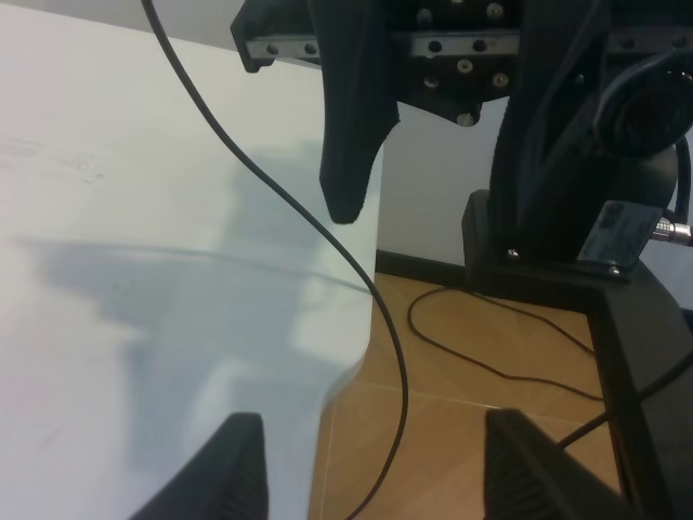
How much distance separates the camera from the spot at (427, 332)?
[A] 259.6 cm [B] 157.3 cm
[B] 157.3 cm
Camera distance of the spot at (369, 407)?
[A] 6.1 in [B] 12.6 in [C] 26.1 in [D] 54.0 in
[D] 54.0 in
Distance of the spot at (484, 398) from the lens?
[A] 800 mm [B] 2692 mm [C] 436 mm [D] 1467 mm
[D] 1467 mm
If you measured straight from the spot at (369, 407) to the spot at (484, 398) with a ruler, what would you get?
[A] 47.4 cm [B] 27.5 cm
[B] 27.5 cm
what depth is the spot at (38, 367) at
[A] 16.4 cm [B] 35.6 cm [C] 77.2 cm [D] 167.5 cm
[B] 35.6 cm
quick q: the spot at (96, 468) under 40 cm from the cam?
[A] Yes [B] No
[A] Yes
